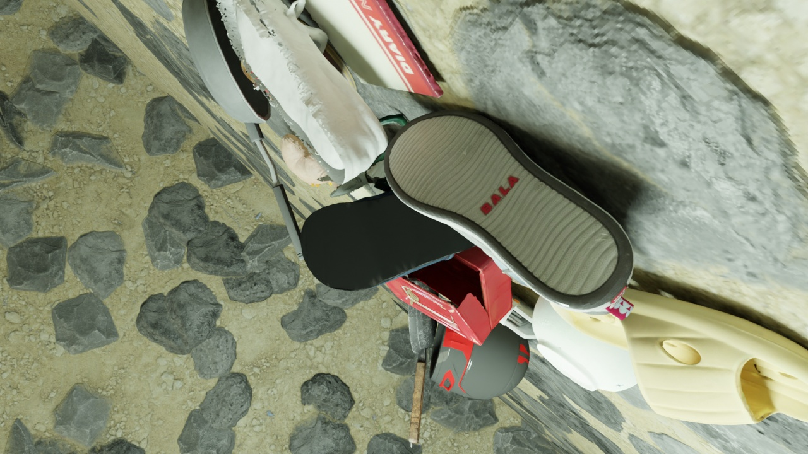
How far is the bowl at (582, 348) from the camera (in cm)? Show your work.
Edges: (531, 321), (634, 385)
True size across the line of sight ≈ 14.4 cm
Apparent size = √((634 − 531)² + (385 − 321)²) = 121 px
Focal length ≈ 580 px
Depth = focal length × true size / apparent size = 580 × 14.4 / 121 = 69.0 cm
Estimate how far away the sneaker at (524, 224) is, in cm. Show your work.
Edges: (401, 130), (627, 287)
True size across the line of sight ≈ 23.6 cm
Apparent size = √((627 − 401)² + (287 − 130)²) = 275 px
Depth = focal length × true size / apparent size = 580 × 23.6 / 275 = 49.8 cm
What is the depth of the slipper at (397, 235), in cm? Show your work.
Edges: (312, 274), (452, 228)
True size across the line of sight ≈ 17.4 cm
Apparent size = √((452 − 312)² + (274 − 228)²) = 147 px
Depth = focal length × true size / apparent size = 580 × 17.4 / 147 = 68.7 cm
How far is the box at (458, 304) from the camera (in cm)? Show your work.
Edges: (399, 277), (480, 345)
True size across the line of sight ≈ 13.6 cm
Apparent size = √((480 − 399)² + (345 − 277)²) = 106 px
Depth = focal length × true size / apparent size = 580 × 13.6 / 106 = 74.4 cm
